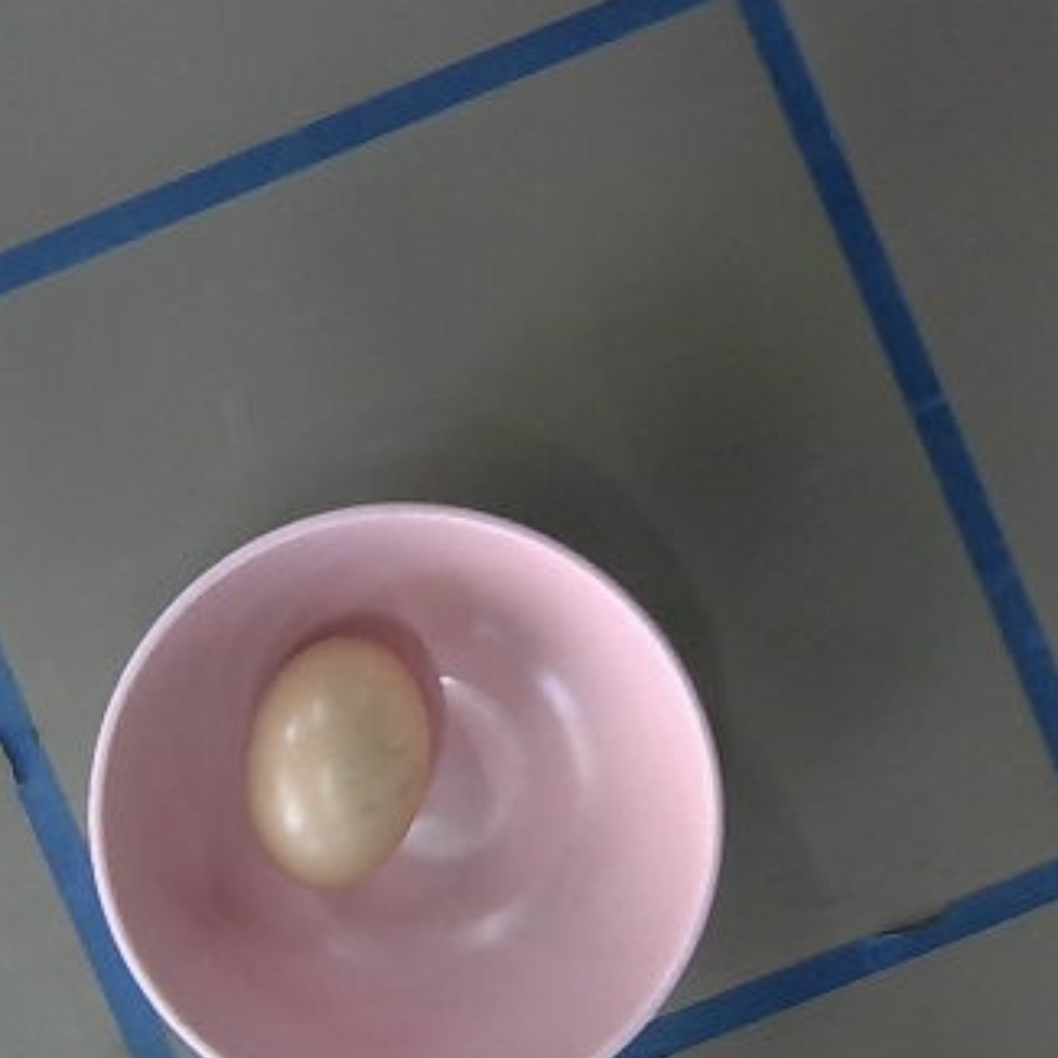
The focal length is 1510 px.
Question: If a camera's view just spans the small pink bowl @ (x=558, y=945), would the tan egg @ (x=343, y=756) at that same distance fit inside it too?
Answer: yes

Question: Would it be wrong to call the tan egg @ (x=343, y=756) the smaller one compared with the small pink bowl @ (x=558, y=945)?
Answer: no

